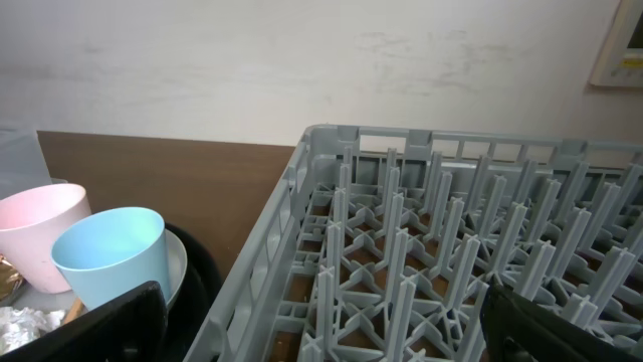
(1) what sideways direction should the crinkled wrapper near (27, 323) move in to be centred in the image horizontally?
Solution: right
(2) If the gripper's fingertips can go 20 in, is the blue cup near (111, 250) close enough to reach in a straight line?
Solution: Yep.
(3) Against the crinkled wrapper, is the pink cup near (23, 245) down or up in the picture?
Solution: up
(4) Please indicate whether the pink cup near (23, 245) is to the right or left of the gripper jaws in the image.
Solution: left
